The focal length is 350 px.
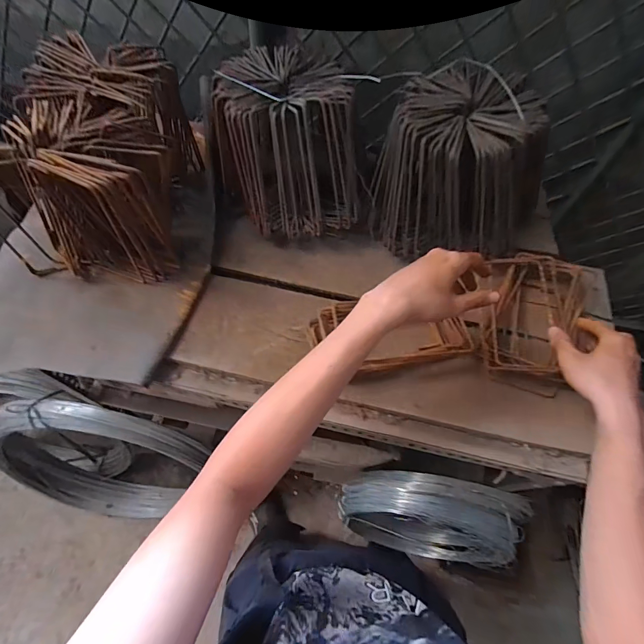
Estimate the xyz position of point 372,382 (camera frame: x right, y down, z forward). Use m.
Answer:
(0.074, 0.088, 0.506)

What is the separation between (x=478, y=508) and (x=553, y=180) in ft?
2.656

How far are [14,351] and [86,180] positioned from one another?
30.2 cm

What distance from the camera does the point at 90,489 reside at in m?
1.251

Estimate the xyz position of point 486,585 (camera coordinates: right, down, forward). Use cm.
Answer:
(53.0, 85.1, 112.3)

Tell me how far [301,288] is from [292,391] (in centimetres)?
29.7

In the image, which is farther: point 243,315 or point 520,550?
point 520,550

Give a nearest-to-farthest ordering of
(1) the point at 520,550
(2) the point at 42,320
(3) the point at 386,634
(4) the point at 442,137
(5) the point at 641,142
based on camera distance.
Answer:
(3) the point at 386,634 → (4) the point at 442,137 → (2) the point at 42,320 → (5) the point at 641,142 → (1) the point at 520,550

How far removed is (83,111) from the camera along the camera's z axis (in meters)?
0.475

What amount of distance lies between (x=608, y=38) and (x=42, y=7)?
48.56 inches

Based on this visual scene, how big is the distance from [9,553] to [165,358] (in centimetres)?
143.9

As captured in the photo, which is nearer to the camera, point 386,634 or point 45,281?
point 386,634

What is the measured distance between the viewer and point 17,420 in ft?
3.073

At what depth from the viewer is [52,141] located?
1.476ft

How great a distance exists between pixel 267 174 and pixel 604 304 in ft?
1.930

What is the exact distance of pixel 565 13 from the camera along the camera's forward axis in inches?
24.72

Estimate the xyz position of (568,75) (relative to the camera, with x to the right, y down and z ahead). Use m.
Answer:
(0.507, -0.507, 0.713)

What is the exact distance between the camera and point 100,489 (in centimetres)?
126.6

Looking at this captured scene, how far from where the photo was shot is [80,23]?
822 millimetres

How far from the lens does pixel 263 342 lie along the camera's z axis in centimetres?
53.1

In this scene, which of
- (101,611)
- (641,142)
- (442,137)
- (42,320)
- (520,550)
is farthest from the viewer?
(520,550)

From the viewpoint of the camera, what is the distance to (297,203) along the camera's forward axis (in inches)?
22.34

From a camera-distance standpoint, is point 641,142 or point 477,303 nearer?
point 477,303
